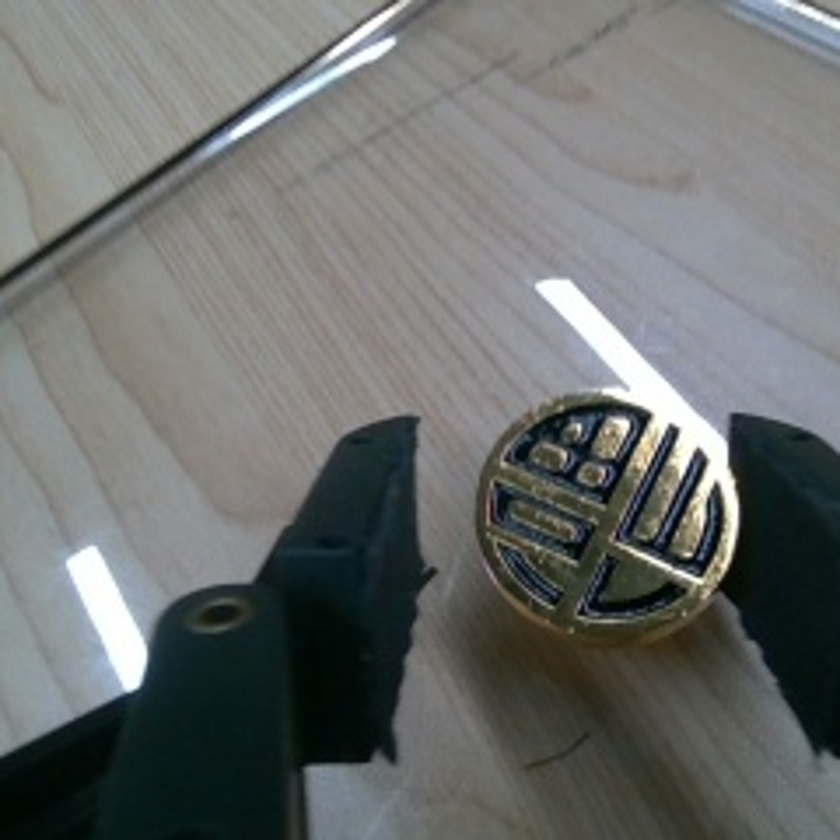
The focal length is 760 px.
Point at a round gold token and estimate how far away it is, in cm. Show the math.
Pixel: (607, 502)
Edges: (487, 460), (719, 576)
Size in pixels = sqrt((719 - 487)^2 + (576 - 460)^2) = 259 px
Actual size: about 3.1 cm
Depth = focal length * actual size / size in pixels = 760 * 3.1 / 259 = 9.1 cm
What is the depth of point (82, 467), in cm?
13.6
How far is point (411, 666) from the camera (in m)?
0.114
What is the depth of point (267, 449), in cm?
13.4
